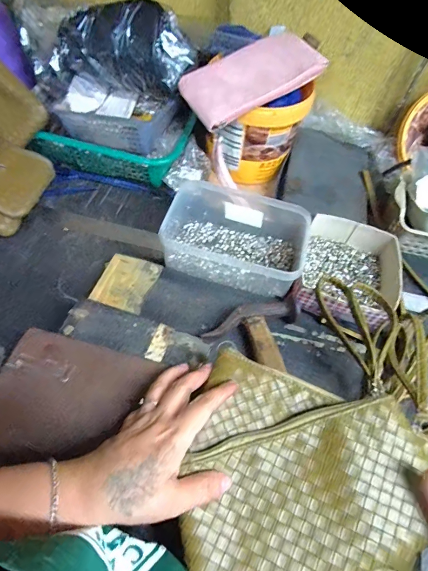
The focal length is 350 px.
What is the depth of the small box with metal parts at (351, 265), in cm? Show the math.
Opposite edges: (305, 260), (402, 286)
True size: about 14.2 cm
Size in the image = sqrt((402 - 305)^2 + (286 - 260)^2) = 100 px
Depth = focal length * true size / size in the image = 350 * 14.2 / 100 = 49.7 cm
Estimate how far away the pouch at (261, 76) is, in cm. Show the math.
Opposite edges: (190, 109), (314, 48)
True size: about 20.6 cm
Size in the image = sqrt((314 - 190)^2 + (109 - 48)^2) = 138 px
Depth = focal length * true size / size in the image = 350 * 20.6 / 138 = 52.2 cm
